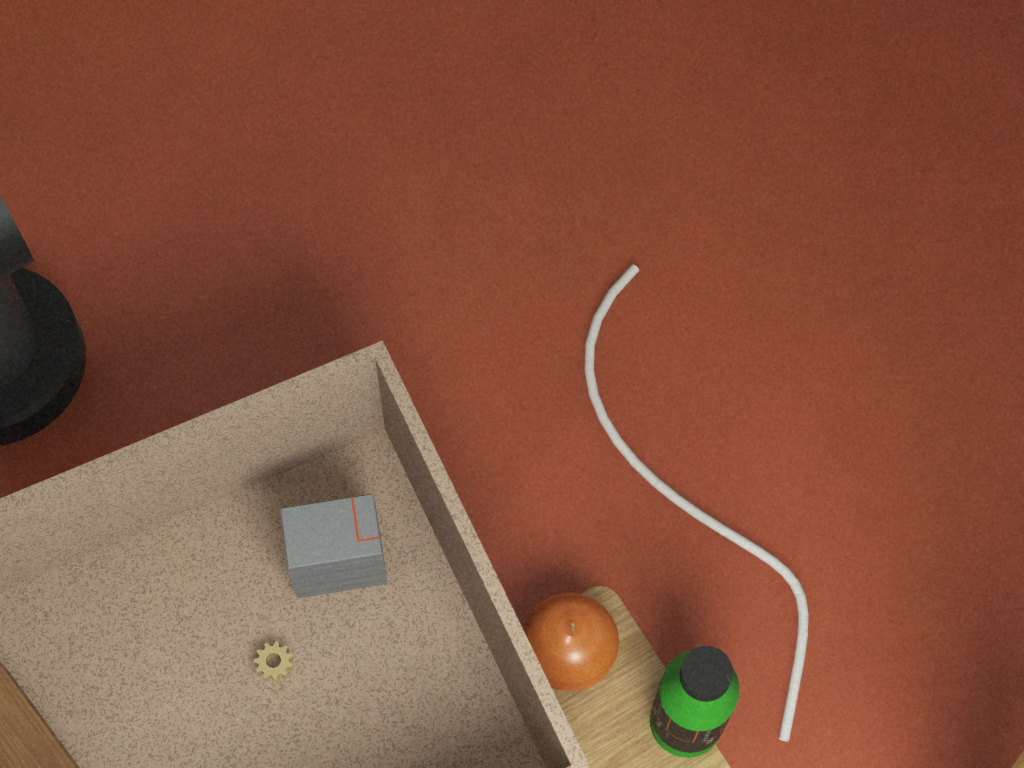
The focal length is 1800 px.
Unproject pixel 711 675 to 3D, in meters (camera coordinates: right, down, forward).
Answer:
(0.116, 0.169, 1.041)

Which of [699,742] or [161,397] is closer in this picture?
[699,742]

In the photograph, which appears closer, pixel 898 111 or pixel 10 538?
pixel 10 538

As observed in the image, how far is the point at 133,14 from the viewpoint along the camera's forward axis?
1.38m

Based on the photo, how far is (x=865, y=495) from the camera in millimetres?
1222

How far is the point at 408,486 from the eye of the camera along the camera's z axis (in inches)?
47.87

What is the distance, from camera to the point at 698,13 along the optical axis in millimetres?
1382

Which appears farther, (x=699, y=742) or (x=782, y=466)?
(x=782, y=466)

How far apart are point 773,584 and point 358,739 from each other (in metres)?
0.29

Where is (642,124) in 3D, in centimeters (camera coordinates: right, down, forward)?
(9.7, -19.4, 134.1)

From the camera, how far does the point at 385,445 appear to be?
1.23 m

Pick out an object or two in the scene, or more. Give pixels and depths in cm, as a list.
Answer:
- bottle (694, 702): 105.4 cm

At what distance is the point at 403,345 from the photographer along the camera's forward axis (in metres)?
1.26

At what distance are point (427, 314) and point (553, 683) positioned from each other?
0.956 ft

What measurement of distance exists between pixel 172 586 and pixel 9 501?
0.14 metres

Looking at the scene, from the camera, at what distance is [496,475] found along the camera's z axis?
122.5 centimetres

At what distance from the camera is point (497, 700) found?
3.795ft

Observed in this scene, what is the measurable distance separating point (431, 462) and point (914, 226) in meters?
0.43
